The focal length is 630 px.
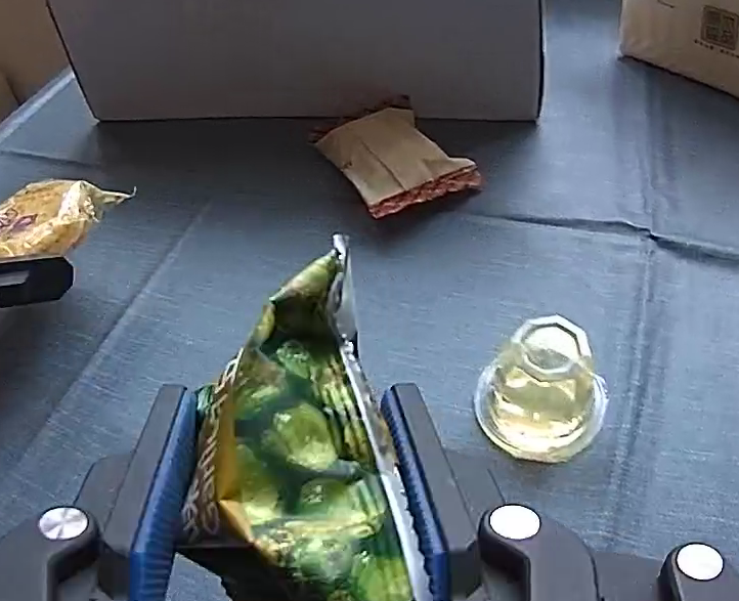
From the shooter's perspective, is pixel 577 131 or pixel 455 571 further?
pixel 577 131

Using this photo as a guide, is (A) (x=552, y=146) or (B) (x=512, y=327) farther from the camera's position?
(A) (x=552, y=146)

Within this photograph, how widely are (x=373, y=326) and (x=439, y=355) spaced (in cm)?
3.0

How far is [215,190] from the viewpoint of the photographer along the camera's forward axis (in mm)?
315

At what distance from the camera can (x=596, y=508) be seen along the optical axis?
187 mm

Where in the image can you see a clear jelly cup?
[539,385]

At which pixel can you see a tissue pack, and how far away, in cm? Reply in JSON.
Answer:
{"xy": [729, 15], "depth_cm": 28.8}

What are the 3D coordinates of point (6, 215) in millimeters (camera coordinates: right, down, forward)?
(-155, -35, 237)

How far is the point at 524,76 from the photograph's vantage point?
0.303m

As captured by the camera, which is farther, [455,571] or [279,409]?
[279,409]

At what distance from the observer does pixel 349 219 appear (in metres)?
0.289

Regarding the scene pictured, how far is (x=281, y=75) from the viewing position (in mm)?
331

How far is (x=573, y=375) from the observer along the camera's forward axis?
197mm

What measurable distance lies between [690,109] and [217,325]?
0.924 ft

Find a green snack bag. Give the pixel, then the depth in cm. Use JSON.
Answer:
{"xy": [310, 457], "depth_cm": 10.0}

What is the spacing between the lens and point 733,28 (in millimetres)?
291

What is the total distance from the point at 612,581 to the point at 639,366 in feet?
0.517

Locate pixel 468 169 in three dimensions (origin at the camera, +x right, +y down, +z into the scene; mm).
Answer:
(47, -60, 289)

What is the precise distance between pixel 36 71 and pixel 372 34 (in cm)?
68.5

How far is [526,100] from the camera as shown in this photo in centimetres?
31.4
